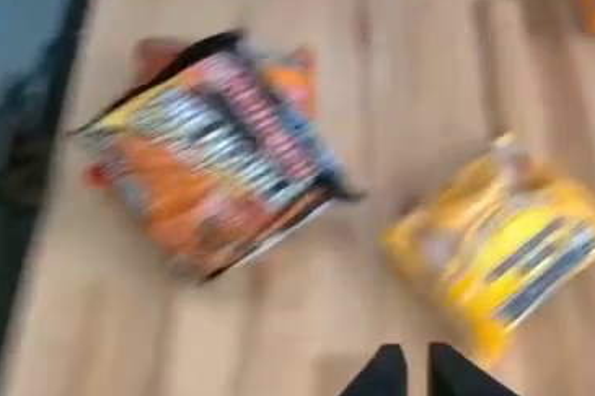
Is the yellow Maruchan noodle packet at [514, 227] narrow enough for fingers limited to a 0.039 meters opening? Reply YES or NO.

NO

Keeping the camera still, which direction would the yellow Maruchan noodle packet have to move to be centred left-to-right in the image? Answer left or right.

left

